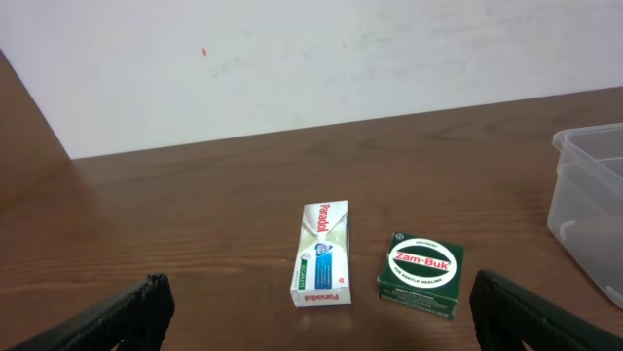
From where the picture was taken, the white Panadol box at (321, 284) is about 10.5 in away.
The green Zam-Buk box at (421, 274) appears at a camera distance of 10.3 in.
The span of the green Zam-Buk box at (421, 274) from edge to edge is 2.4 in.
